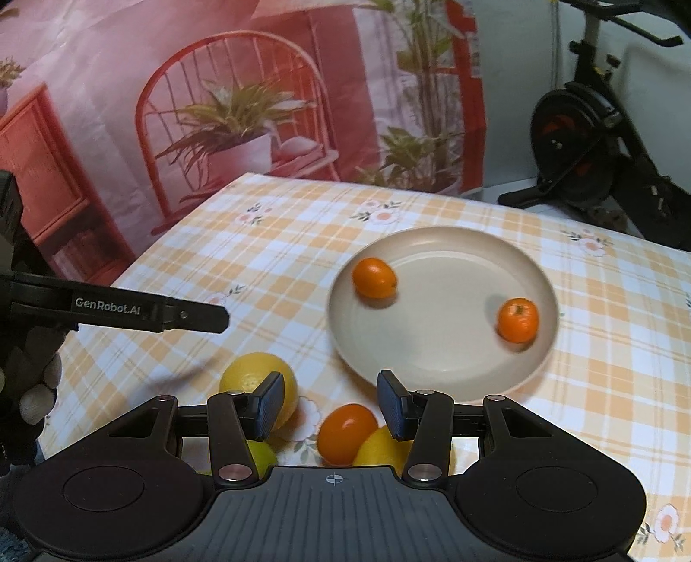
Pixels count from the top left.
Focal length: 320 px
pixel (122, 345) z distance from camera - 32.8 cm
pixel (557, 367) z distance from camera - 20.3 cm
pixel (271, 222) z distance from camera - 44.0 cm
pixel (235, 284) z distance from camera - 35.7 cm
